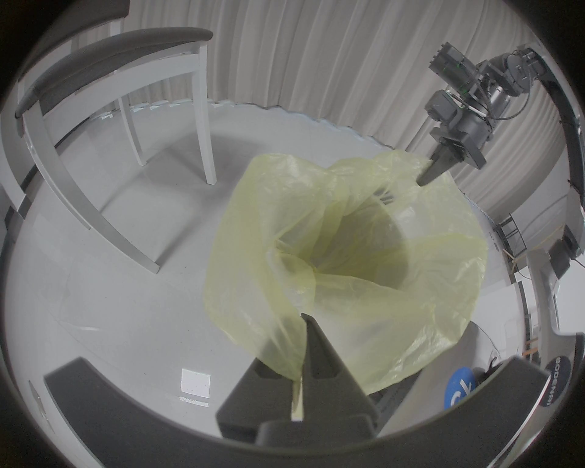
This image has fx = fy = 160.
The spot at pixel (166, 179) appears at a camera distance of 18.4 inches.
From the viewpoint of this photo, the spot at pixel (346, 114) is 39.0 inches away.
The real-world distance between the spot at pixel (166, 179) and the spot at pixel (346, 114) is approximately 49.3 inches.
The distance between the lens and the spot at pixel (167, 175) is 18.7 inches.
The camera's distance to the spot at pixel (243, 165) comes out to 23.1 inches.
Relative to the camera, the spot at pixel (189, 104) sits at a depth of 35.7 inches.
The spot at pixel (342, 149) has a depth from the camera of 34.5 inches.
Seen from the camera, the spot at pixel (304, 136) lies at a depth of 33.5 inches.
